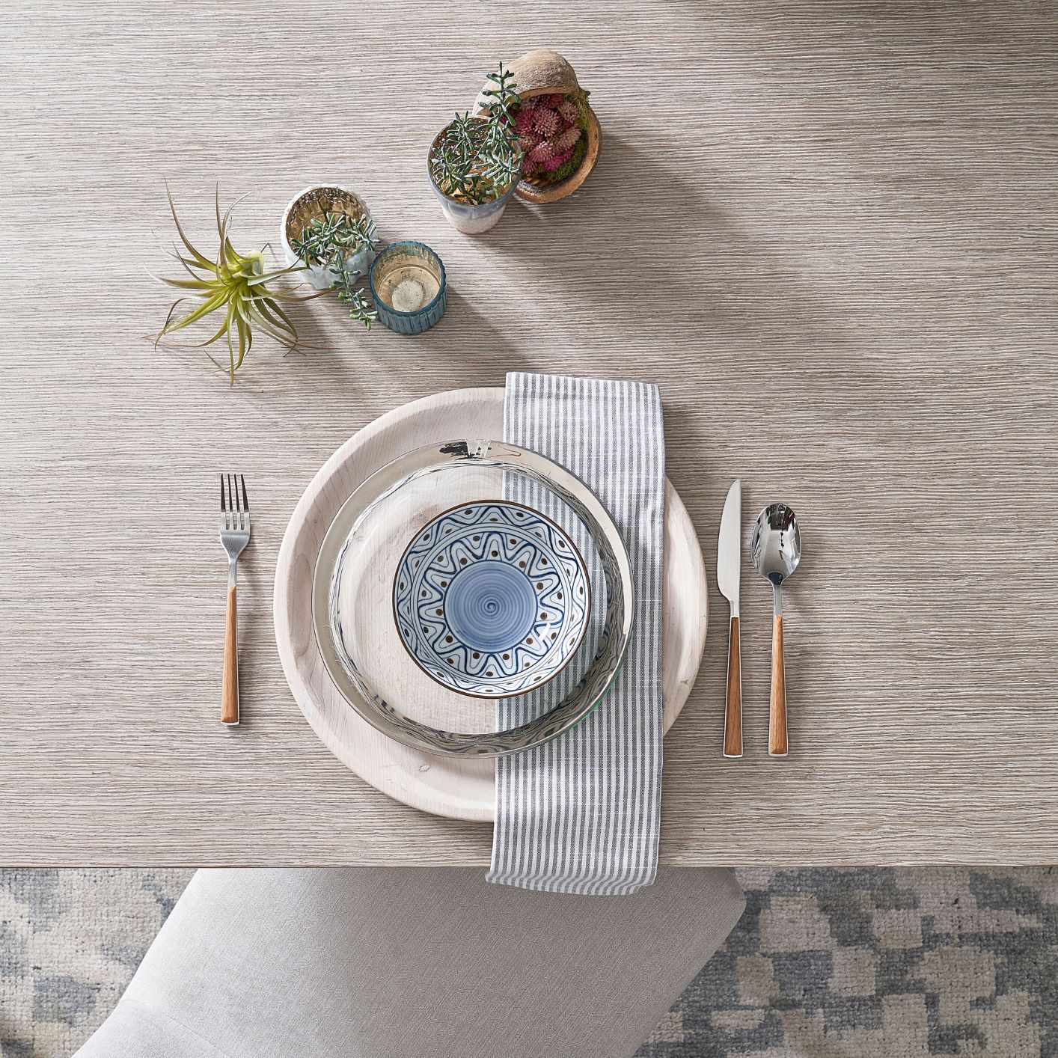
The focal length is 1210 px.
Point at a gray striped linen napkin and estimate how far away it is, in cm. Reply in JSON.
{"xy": [619, 744], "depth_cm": 99.5}
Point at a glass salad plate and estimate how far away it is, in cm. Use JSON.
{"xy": [378, 598], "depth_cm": 98.6}
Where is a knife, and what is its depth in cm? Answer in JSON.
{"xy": [731, 595], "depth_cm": 102.7}
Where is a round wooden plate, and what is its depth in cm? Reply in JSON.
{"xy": [296, 613], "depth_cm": 101.4}
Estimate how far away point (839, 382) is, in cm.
107.5
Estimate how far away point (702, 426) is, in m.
1.066
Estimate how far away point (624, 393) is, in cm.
104.5
